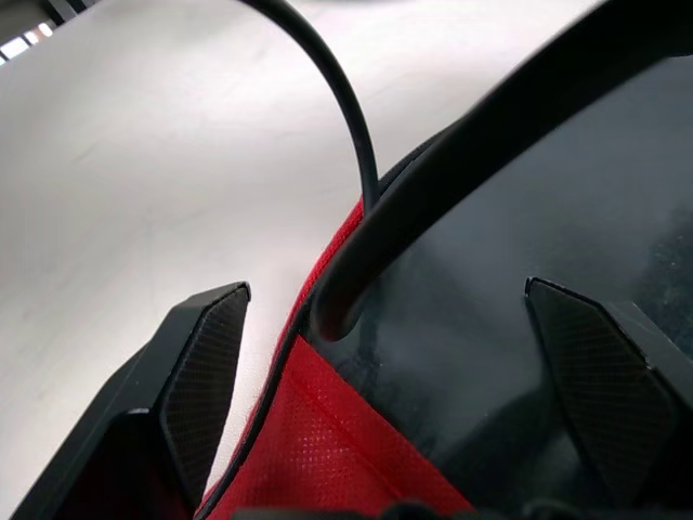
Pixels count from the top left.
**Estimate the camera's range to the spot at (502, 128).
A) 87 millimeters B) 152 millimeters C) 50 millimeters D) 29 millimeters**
C

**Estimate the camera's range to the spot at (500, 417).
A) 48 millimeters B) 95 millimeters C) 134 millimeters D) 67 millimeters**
B

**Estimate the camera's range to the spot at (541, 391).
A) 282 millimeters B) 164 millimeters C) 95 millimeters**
C

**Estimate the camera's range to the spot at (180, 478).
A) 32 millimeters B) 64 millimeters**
B

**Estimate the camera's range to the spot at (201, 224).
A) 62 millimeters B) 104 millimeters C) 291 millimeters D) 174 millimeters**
D

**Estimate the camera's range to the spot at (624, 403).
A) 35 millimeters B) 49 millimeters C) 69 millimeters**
C

